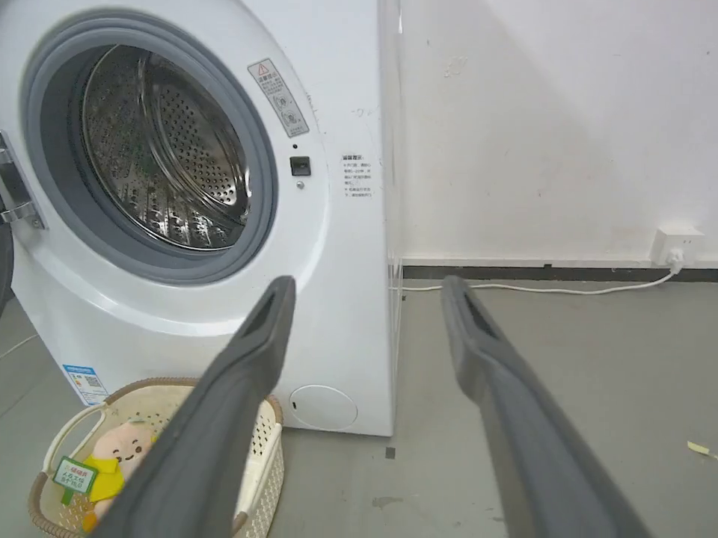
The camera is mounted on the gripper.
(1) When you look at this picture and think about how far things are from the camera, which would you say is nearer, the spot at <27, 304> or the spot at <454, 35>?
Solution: The spot at <27, 304>
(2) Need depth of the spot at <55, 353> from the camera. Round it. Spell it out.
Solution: Sixty-two centimetres
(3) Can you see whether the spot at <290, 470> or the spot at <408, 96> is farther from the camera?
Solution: The spot at <408, 96>
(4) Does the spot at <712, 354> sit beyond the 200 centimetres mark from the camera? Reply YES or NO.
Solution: NO
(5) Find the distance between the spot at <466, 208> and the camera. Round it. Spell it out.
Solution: Ninety-two centimetres
